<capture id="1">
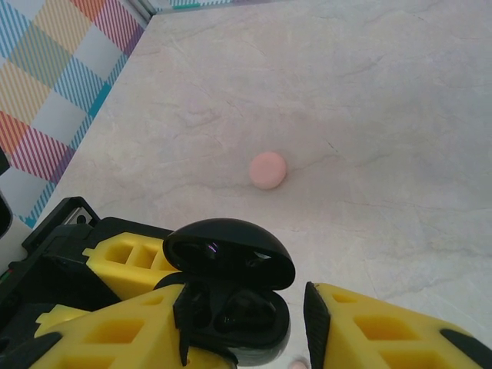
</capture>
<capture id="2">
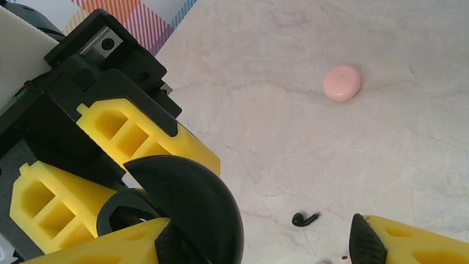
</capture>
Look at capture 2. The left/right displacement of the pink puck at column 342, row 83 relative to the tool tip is 10.2 cm right.
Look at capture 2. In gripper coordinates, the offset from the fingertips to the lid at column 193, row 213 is 1.9 cm left, 0.9 cm up and 0.2 cm back.
